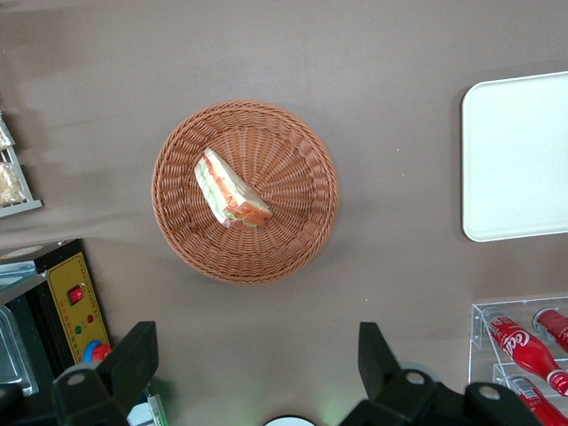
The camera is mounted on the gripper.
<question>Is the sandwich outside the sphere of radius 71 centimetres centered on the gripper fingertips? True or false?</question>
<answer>false</answer>
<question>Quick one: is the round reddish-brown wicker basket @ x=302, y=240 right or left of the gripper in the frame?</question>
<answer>right</answer>
